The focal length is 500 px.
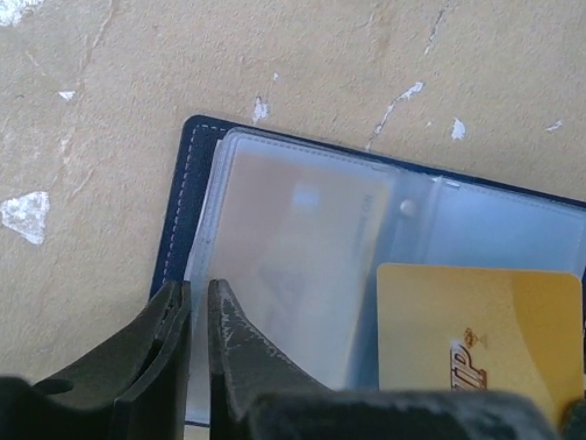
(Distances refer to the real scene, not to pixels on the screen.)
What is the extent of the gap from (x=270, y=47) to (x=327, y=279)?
0.263 ft

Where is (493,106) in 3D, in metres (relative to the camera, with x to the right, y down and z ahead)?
(0.070, -0.040, 0.187)

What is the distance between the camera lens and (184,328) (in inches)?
4.58

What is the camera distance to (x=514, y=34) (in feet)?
0.61

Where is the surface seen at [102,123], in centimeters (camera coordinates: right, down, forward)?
(-6.3, -3.2, 15.7)

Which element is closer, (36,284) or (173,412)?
(173,412)

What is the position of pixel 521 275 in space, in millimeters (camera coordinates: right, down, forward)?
(62, 15, 147)

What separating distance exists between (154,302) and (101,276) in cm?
5.3

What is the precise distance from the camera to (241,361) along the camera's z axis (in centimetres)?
8.5

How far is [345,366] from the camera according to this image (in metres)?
0.18

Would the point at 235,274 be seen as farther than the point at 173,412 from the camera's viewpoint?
Yes

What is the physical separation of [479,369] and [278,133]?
0.09 meters

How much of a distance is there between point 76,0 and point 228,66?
5.4 centimetres

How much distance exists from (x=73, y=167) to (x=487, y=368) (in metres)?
0.14

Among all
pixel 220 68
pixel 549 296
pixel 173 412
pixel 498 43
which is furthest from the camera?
pixel 498 43

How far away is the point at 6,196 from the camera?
0.15 meters

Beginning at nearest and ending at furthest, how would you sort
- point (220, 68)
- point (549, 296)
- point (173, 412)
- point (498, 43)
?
point (173, 412) → point (549, 296) → point (220, 68) → point (498, 43)

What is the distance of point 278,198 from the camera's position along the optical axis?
6.49 inches

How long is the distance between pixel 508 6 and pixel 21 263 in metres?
0.19

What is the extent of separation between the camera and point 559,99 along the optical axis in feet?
0.63

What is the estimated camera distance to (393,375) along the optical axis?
168 millimetres

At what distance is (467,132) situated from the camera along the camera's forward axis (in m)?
0.18

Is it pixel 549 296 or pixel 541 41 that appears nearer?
pixel 549 296
